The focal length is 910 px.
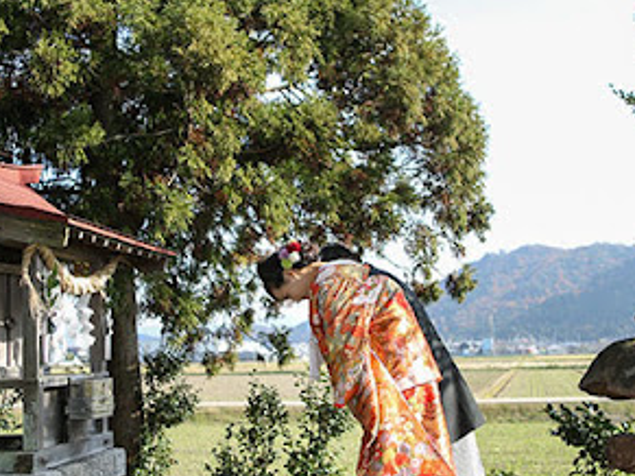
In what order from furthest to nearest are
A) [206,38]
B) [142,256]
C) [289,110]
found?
[289,110] → [206,38] → [142,256]

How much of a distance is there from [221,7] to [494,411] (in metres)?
20.0

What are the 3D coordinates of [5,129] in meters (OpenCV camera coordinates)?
(-3.38, -1.17, 9.79)

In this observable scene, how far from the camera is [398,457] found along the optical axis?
4788 mm

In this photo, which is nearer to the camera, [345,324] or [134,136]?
[345,324]

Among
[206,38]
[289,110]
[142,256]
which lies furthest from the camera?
[289,110]

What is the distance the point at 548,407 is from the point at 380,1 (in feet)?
18.7

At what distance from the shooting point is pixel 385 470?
4.78 meters

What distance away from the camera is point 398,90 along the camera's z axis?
10.7m

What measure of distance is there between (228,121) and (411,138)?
10.0ft

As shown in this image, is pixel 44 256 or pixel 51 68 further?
pixel 51 68

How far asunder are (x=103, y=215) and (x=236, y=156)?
5.89 feet

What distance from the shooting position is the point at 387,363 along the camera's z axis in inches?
201

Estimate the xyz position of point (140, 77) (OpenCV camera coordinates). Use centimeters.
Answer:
(-177, -161, 900)

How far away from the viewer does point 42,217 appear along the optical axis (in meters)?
5.05

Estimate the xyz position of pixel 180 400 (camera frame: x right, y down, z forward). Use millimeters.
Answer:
(-1705, 2007, 11343)

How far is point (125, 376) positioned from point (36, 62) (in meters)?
3.88

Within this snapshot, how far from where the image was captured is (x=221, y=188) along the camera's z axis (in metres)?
9.82

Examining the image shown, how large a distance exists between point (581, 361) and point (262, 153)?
62.8m

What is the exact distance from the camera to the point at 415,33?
11396mm

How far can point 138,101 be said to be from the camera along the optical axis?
9907mm

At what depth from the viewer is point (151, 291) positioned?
10.1 m

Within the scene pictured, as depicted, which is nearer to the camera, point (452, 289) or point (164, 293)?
point (164, 293)
